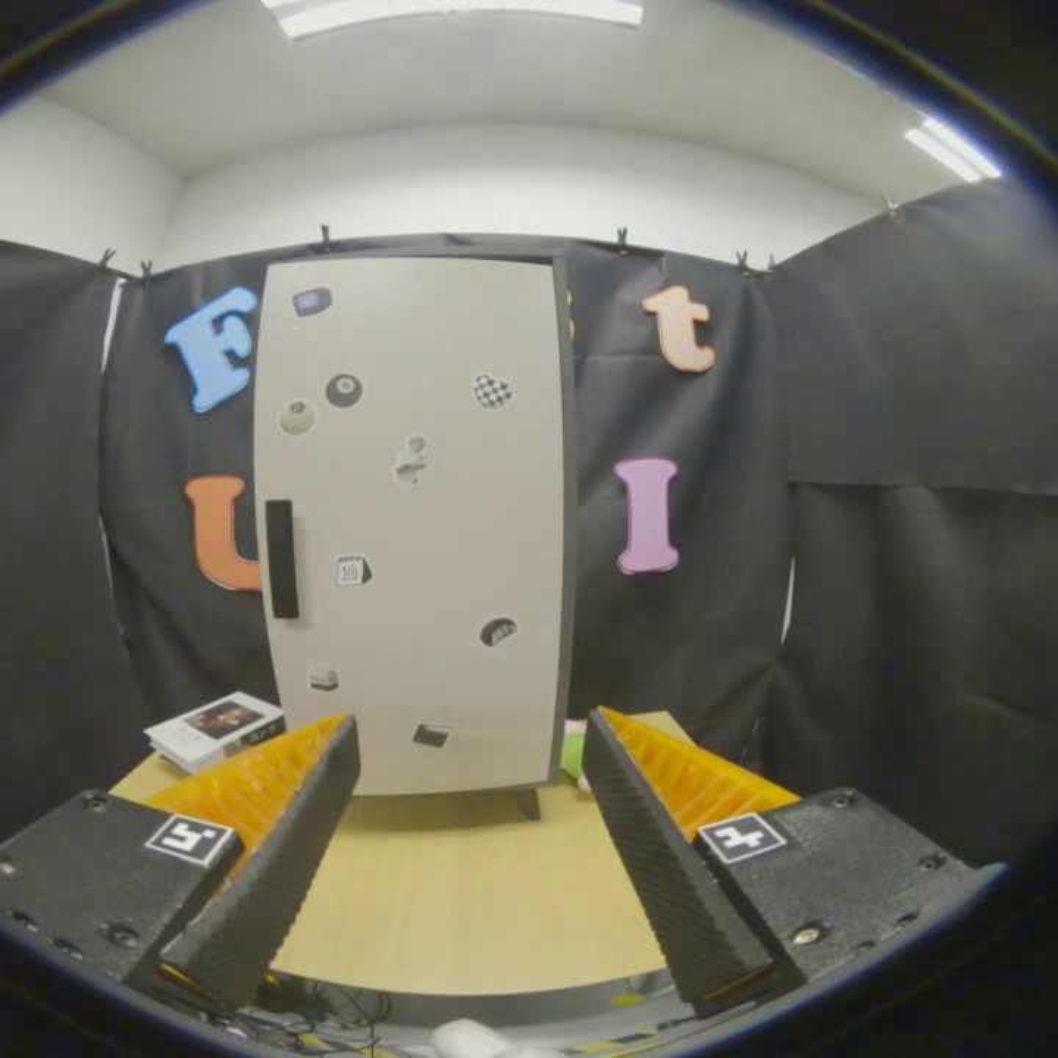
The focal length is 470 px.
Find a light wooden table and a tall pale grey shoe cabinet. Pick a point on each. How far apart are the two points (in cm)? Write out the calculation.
Light wooden table: pixel (462, 883), depth: about 49.3 cm
Tall pale grey shoe cabinet: pixel (418, 515), depth: about 50.5 cm
Gap in the image plane: about 60.1 cm
Depth gap = 50.5 - 49.3 = 1.2 cm
Total distance = sqrt(gap in the image plane^2 + depth gap^2) = sqrt(60.1^2 + 1.2^2) = 60.1 cm
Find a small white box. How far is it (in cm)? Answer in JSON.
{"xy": [216, 726], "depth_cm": 73.9}
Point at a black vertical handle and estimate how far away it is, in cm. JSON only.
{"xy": [282, 557], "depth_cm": 49.0}
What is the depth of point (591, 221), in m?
1.020
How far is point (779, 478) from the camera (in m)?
1.039
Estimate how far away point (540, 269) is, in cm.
49.4
